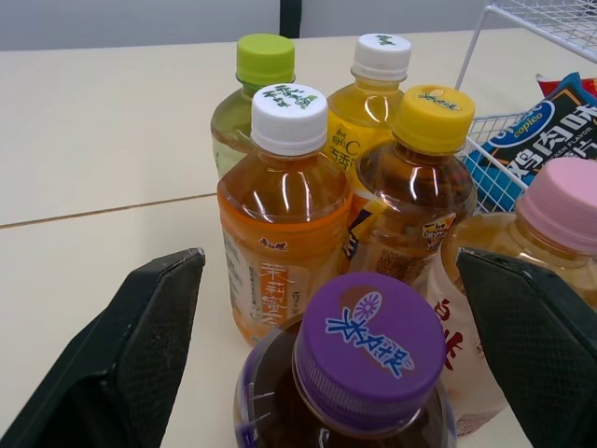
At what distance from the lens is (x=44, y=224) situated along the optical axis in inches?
11.82

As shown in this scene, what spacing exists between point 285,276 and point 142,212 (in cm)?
20.1

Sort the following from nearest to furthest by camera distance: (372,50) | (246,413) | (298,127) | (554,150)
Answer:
(246,413) → (298,127) → (372,50) → (554,150)

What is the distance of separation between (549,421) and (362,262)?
125mm

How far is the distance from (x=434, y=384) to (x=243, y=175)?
0.110m

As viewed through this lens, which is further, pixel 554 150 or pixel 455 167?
pixel 554 150

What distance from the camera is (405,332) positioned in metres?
0.076

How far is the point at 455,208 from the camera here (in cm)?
15.9

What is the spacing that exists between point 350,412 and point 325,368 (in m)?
0.012

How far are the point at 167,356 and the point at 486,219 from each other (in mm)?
126

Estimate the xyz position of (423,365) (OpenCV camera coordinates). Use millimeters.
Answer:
(25, 28, 73)

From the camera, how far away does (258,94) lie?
14.4 centimetres

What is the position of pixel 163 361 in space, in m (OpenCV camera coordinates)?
(-0.027, 0.027, 0.072)

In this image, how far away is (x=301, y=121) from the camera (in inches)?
5.29

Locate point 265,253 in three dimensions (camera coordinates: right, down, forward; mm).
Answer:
(-15, 12, 158)

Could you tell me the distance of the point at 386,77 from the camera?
191mm

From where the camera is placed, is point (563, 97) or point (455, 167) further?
point (563, 97)

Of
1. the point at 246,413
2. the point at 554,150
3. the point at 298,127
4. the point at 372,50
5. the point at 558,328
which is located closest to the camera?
the point at 558,328

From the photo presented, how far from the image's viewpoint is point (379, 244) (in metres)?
0.174

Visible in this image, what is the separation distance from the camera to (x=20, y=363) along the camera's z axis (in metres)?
0.220

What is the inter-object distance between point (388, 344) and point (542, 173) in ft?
0.279

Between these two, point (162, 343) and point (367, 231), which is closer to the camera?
point (162, 343)

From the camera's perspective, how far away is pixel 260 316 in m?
0.195
